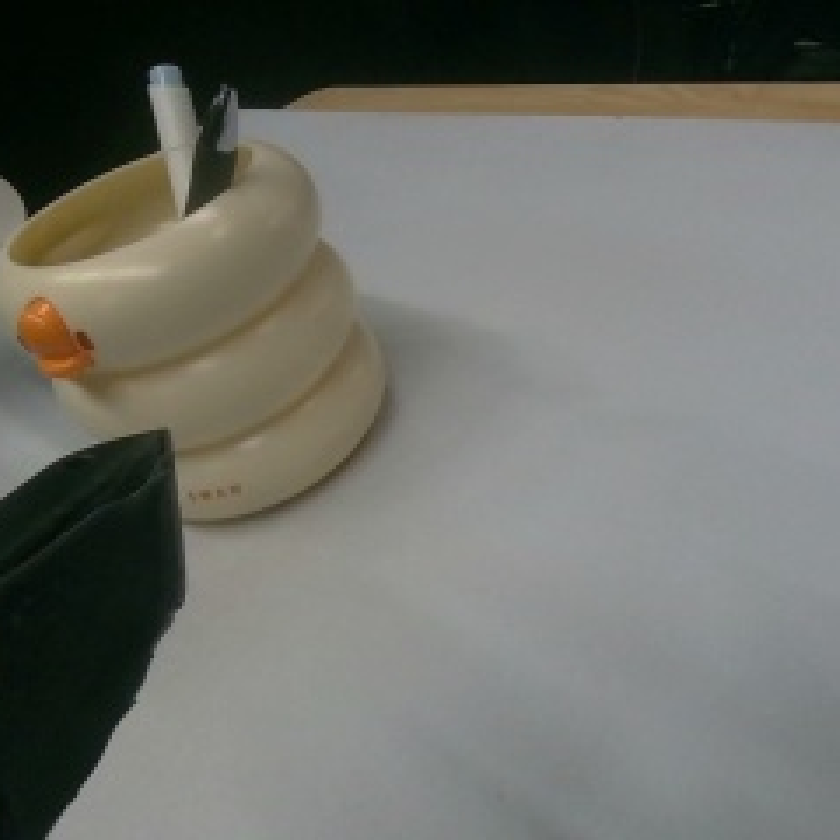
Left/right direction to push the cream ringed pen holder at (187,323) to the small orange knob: left.
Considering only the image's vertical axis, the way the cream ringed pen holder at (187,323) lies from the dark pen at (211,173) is down.
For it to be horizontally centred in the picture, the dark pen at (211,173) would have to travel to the right.
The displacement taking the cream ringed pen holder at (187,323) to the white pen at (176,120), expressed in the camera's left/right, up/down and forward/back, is 19 mm left, 70 mm up and 40 mm forward.
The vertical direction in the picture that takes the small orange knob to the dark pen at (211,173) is up.
